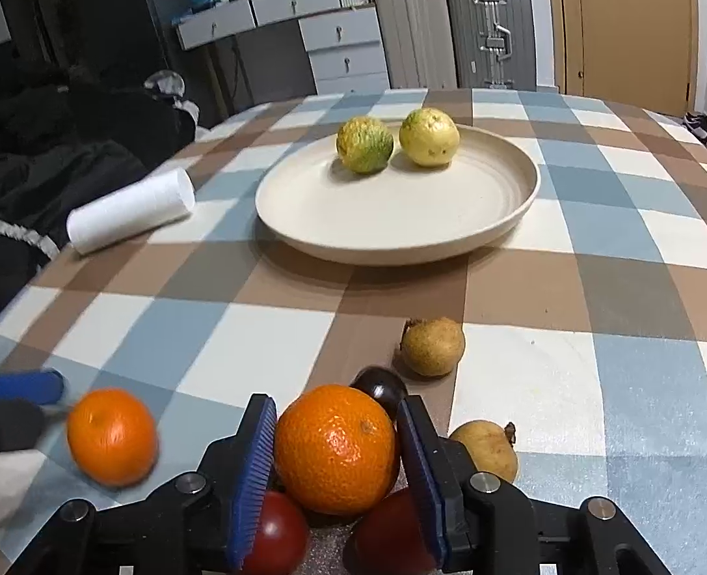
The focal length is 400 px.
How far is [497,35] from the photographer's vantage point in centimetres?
173.3

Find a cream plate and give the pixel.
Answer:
[486, 225]

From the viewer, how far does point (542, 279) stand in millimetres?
210

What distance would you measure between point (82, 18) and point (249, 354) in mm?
2749

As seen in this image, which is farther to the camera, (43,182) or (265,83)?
(265,83)

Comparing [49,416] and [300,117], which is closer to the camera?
[49,416]

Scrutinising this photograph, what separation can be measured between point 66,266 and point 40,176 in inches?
14.69

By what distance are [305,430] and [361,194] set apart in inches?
9.08

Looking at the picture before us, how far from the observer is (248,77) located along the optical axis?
2228mm

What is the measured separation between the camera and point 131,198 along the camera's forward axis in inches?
12.82

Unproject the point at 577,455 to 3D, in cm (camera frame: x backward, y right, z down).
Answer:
(-13.1, 9.0, 6.5)

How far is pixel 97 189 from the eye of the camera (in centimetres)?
59.8

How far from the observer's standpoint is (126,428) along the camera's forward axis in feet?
0.459

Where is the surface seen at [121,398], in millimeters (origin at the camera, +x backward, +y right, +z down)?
(-149, -101, 48)

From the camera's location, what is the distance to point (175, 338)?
8.74 inches

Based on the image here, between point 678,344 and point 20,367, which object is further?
point 20,367

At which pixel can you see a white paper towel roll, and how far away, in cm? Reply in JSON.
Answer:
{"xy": [132, 212], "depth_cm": 32.7}

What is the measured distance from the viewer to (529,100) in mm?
475

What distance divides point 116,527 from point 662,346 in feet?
0.754
